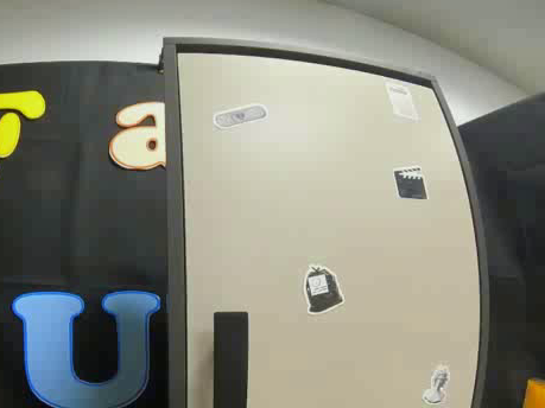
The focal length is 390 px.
Prompt: Along the camera's viewing axis, how much farther is pixel (54, 222) than pixel (276, 70)? Tell me briefly.
Response: It's 269 millimetres deeper.

Prompt: Do you think pixel (222, 209) or pixel (341, 34) is closer to the camera? Tell me briefly.
Response: That would be pixel (222, 209).

Prompt: Camera-to-pixel (194, 303) range? Tell me briefly.
Response: Roughly 331 millimetres.

Prompt: what is distance between pixel (222, 209) and pixel (341, 34)
Tell me briefly.
Response: That's roughly 1402 millimetres.

Prompt: What distance separates pixel (289, 259) from the camera? Tell me briefly.
Response: Estimated at 374 millimetres.

Prompt: Check: pixel (56, 314) nearer than 300 millimetres to camera?
Response: No.

Prompt: Can you estimate how far pixel (56, 314) is from pixel (194, 303)? Tell me briefly.
Response: Estimated: 510 millimetres.

